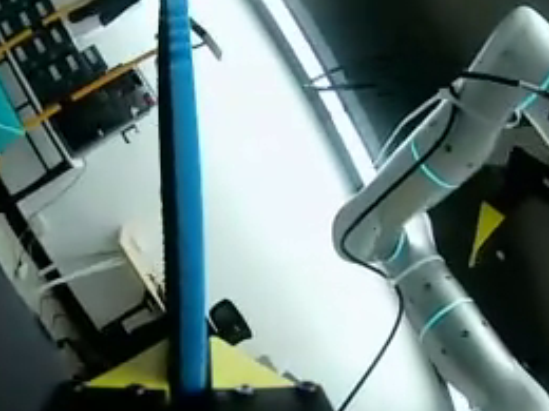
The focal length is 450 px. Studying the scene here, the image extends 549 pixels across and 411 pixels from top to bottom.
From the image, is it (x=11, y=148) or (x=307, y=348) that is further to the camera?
(x=307, y=348)

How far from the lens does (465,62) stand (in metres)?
2.94

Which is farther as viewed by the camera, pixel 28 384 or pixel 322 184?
pixel 322 184

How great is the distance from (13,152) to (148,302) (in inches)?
58.80

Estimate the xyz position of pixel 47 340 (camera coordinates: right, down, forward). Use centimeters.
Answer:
(-37.4, 23.7, 66.0)

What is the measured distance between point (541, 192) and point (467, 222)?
12.326ft

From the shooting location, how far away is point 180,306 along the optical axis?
0.277 feet

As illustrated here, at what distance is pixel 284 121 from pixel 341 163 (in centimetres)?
58.5

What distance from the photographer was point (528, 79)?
385mm

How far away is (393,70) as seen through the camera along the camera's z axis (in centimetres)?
338.1

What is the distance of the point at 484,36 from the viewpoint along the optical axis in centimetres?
265.2

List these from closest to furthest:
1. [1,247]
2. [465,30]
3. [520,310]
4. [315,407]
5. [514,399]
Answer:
1. [315,407]
2. [514,399]
3. [1,247]
4. [465,30]
5. [520,310]

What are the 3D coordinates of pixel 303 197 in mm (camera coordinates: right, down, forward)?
(225, -65, 3481)

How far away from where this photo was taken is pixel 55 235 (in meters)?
2.97

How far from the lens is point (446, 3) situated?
107.63 inches

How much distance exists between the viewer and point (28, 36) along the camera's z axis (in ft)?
7.53

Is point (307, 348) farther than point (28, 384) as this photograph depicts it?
Yes

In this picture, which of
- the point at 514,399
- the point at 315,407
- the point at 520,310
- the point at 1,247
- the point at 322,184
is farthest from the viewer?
the point at 520,310

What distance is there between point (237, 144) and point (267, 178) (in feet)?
1.12

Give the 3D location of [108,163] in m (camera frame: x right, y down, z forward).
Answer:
(-1.174, -0.300, 3.008)

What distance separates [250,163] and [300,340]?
1.52 m

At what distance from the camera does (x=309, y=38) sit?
3034mm

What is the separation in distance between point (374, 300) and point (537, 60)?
11.857 feet
